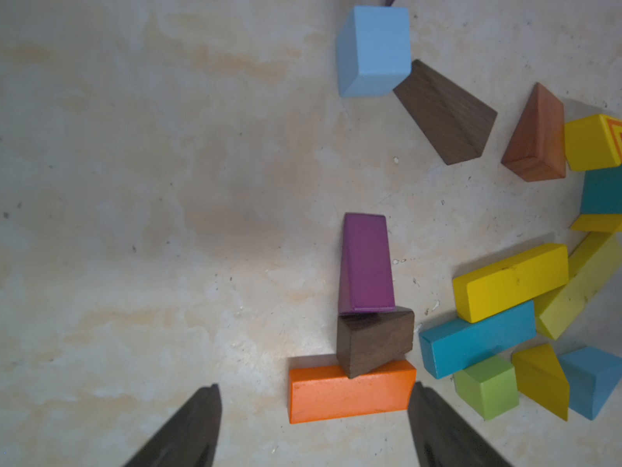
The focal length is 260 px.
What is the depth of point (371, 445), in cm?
19.6
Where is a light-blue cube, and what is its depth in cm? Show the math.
Position in the image: (373, 44)
Endpoints: (336, 52), (410, 49)
Span in the image = √((410 - 336)² + (52 - 49)²) = 74 px
Physical span ≈ 4.0 cm
Depth = focal length · physical span / span in the image = 260 · 4.0 / 74 = 14.1 cm
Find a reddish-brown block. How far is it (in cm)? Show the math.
Position in the image: (536, 150)
Endpoints: (527, 181), (562, 102)
Span in the image = √((562 - 527)² + (181 - 102)²) = 86 px
Physical span ≈ 5.9 cm
Depth = focal length · physical span / span in the image = 260 · 5.9 / 86 = 17.8 cm
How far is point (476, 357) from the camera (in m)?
0.191
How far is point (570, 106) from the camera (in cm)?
19.6
